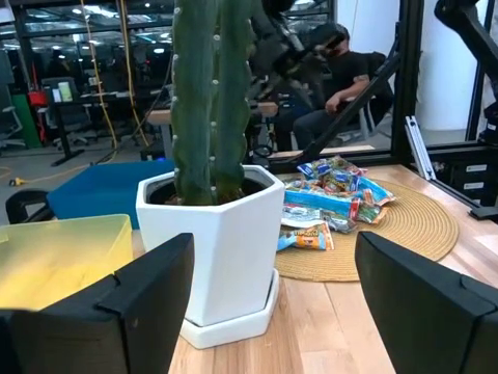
Prompt: What horizontal-and-vertical displacement aligns the gripper with the cactus at pixel (x=211, y=21)? (in inches)
Response: 1.5 inches left; 3.5 inches up.

Prompt: If the hand keeps moving straight where it points, how far until the fingertips are level with the cactus at pixel (x=211, y=21)? (in inches)
Response: 7.1 inches.

